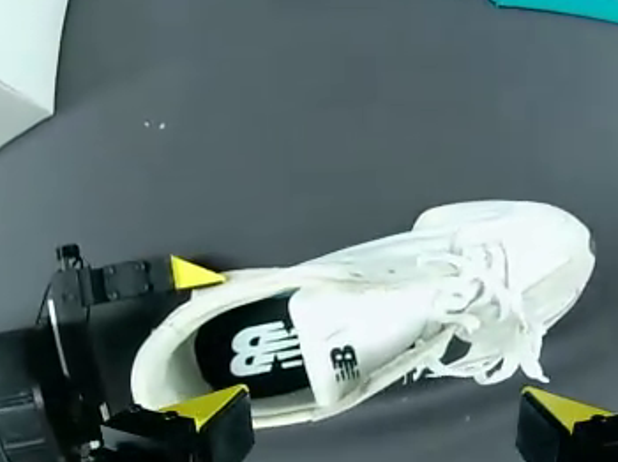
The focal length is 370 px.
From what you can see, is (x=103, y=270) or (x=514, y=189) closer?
(x=103, y=270)

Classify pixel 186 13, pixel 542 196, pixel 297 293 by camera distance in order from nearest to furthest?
pixel 297 293 → pixel 542 196 → pixel 186 13

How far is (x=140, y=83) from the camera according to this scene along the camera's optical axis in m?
0.273

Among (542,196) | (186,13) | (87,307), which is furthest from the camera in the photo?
(186,13)

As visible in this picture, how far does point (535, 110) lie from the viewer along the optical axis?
0.837 feet

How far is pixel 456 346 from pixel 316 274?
89mm

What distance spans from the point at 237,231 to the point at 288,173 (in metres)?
0.054

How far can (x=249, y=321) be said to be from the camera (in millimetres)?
217

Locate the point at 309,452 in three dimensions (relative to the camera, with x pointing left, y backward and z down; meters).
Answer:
(0.006, -0.247, 0.165)

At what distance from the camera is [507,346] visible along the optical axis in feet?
0.603

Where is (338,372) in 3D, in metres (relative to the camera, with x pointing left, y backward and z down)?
(-0.011, -0.147, 0.059)

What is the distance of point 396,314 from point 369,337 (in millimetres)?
16

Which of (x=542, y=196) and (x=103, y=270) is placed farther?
(x=542, y=196)

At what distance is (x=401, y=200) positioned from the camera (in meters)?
0.255

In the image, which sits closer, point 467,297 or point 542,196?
point 467,297

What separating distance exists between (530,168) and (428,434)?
22.4cm

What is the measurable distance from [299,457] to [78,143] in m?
0.312

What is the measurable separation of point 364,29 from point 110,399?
36.1cm

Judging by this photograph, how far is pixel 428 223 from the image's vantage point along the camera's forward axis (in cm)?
24.6

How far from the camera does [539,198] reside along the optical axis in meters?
0.250

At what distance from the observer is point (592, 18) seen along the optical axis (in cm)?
25.8

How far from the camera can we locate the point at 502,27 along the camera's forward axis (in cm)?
26.2

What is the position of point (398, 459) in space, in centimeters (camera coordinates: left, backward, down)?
(-6.2, -24.3, 17.6)
